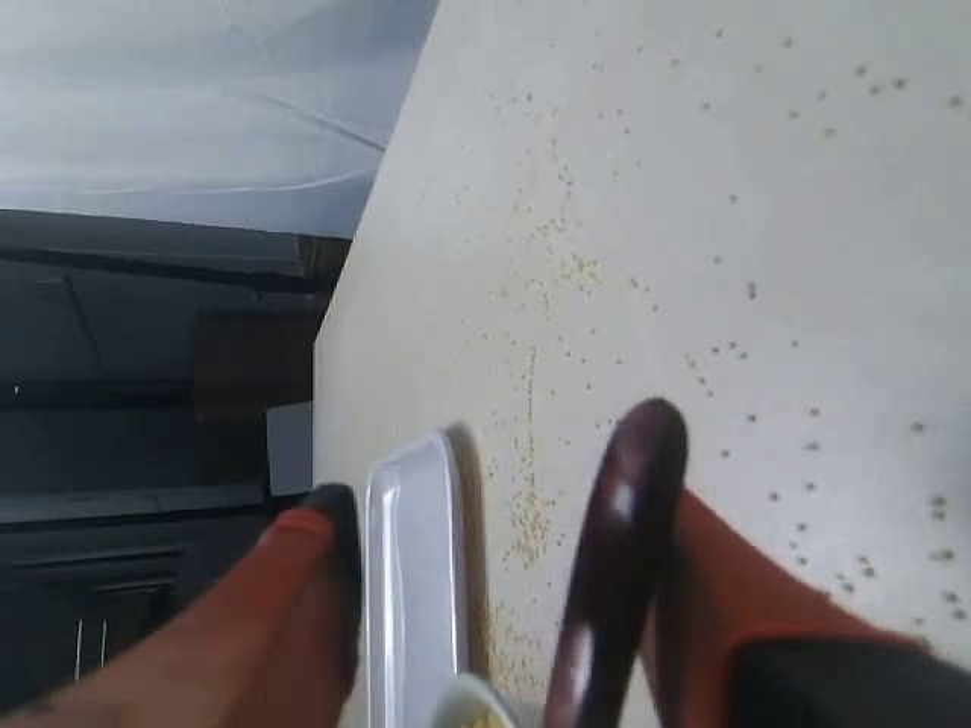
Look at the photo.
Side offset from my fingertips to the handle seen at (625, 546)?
It comes to 0.6 inches right.

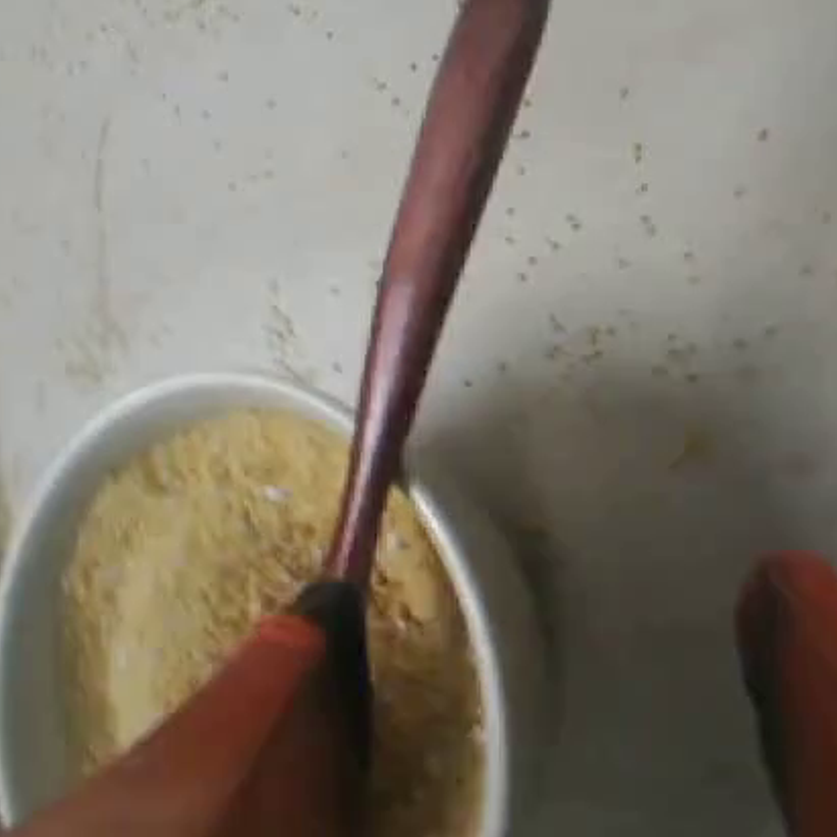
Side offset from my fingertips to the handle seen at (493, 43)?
It comes to 0.3 inches left.

